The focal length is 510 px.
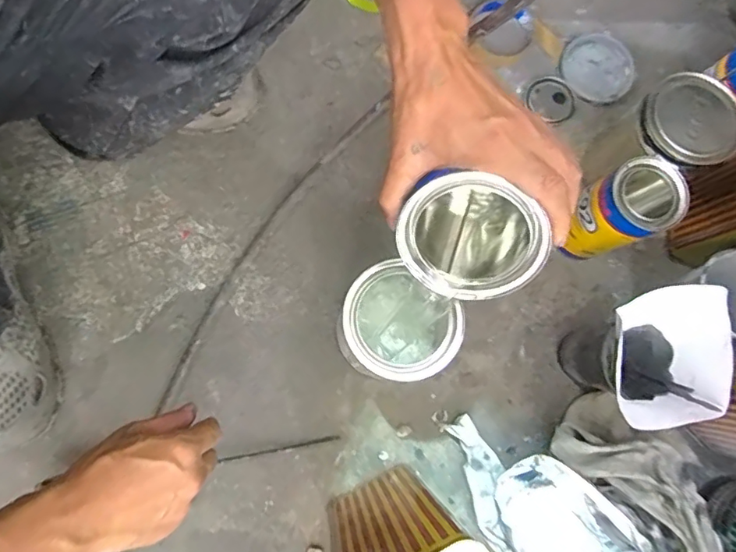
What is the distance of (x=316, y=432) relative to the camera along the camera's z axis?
1.795 feet

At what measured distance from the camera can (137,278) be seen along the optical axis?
558 mm

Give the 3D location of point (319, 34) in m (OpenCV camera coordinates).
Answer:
(-0.062, -0.302, 0.636)

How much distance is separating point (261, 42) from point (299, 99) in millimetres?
270

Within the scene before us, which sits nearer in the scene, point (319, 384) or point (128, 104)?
point (128, 104)

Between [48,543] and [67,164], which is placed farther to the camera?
[67,164]

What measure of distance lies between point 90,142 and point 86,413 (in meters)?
0.288

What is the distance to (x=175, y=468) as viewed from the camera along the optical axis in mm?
351

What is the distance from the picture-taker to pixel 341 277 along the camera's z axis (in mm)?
579

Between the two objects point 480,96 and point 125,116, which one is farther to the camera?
point 125,116

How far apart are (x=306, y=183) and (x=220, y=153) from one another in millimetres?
114

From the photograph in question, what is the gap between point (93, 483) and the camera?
12.66 inches

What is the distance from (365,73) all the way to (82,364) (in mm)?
475

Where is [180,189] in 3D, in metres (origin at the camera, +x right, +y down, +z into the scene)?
(-0.218, -0.101, 0.580)

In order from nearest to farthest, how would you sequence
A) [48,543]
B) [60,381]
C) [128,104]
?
[48,543] → [128,104] → [60,381]

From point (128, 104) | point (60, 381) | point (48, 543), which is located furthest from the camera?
point (60, 381)

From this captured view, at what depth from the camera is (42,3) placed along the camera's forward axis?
0.270 m

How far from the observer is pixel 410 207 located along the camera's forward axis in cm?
37.0

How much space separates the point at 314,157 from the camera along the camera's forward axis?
2.004 feet

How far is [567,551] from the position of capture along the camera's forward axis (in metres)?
0.494

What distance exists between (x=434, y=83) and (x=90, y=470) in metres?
0.337

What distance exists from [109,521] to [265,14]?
33.1 centimetres

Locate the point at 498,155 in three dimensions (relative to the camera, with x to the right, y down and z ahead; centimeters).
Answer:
(8.1, -7.6, 32.8)
